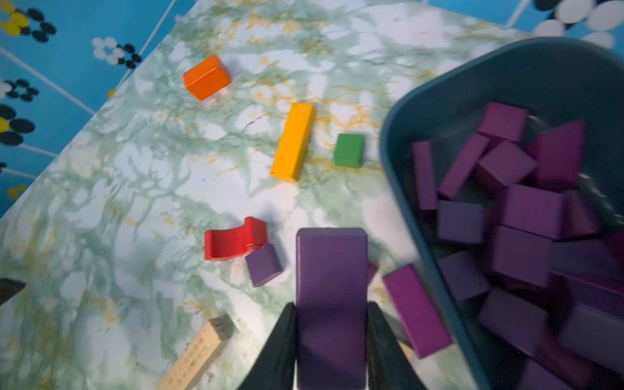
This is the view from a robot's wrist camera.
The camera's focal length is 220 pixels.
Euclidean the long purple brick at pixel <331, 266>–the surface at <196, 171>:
11.2 inches.
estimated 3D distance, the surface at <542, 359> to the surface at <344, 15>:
15.5 inches.
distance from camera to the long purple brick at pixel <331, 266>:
3.2 inches.
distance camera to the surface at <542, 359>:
5.5 inches.
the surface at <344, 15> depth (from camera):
12.3 inches.
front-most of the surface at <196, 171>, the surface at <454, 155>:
The surface at <454, 155>.
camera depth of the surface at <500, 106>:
7.4 inches.
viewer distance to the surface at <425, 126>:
8.0 inches.
